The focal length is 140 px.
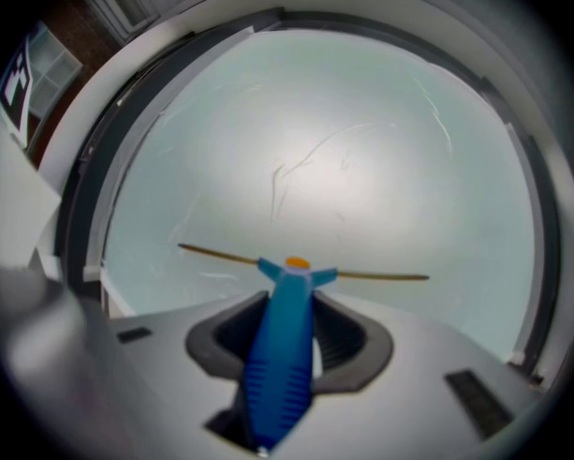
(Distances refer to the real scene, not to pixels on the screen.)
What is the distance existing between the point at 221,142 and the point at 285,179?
0.147 metres

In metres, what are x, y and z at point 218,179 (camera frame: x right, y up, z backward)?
(-0.110, 0.081, -0.205)

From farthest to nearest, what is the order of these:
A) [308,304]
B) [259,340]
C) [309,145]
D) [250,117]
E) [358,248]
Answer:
[250,117]
[309,145]
[358,248]
[308,304]
[259,340]

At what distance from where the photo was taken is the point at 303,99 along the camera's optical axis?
212 millimetres

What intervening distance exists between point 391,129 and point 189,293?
0.444m

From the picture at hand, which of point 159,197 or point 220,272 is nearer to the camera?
point 220,272

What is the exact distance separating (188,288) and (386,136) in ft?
1.353

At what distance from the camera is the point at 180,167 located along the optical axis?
0.222 m

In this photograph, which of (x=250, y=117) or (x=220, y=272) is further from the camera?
(x=250, y=117)

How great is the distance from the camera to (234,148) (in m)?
0.211

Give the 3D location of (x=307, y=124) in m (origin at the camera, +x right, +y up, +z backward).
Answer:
(0.035, 0.179, -0.202)

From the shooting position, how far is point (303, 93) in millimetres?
215

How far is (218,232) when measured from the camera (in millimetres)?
193

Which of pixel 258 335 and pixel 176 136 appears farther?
pixel 176 136

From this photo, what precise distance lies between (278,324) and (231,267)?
0.425 ft

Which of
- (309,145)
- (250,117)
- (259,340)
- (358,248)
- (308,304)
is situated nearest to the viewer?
(259,340)

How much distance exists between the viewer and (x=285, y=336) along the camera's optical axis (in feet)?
0.226

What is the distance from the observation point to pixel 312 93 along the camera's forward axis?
0.700 feet

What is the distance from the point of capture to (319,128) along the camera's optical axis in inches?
7.80

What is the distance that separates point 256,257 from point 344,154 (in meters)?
0.197

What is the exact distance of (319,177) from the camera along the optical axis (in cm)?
18.6

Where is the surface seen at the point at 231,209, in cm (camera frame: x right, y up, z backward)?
(-8.0, 3.0, -19.5)

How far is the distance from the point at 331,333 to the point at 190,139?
1.241 feet
